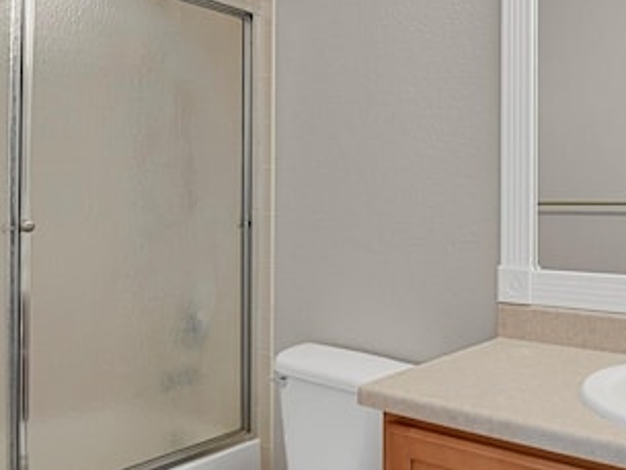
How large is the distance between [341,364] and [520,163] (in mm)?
720

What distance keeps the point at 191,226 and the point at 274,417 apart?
680 millimetres

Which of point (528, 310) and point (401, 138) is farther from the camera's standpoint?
point (401, 138)

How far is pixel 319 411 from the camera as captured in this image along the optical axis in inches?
72.9

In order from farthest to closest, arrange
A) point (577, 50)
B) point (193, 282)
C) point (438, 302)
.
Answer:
1. point (193, 282)
2. point (438, 302)
3. point (577, 50)

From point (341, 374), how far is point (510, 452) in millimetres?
787

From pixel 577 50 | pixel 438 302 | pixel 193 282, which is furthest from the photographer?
pixel 193 282

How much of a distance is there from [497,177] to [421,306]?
0.42 meters

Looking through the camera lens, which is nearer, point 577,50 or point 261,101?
point 577,50

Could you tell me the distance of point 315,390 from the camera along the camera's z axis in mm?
1859

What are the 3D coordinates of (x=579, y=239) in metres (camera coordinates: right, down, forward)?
(0.62, 0.01, 1.50)

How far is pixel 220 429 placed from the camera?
2280 mm

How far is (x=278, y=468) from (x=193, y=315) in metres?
0.57

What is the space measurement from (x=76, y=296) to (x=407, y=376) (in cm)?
105

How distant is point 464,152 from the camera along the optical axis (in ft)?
5.56

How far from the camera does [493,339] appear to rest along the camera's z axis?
1621 mm

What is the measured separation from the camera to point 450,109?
1.72 metres

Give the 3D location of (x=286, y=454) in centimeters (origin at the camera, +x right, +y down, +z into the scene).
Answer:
(-7, 64, 205)

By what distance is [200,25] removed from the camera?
7.09 ft

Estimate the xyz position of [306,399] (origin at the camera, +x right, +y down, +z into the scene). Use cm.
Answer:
(-1, 44, 188)

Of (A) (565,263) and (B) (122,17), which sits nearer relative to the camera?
(A) (565,263)

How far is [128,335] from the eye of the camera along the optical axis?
2044mm

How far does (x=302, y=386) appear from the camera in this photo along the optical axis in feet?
6.19
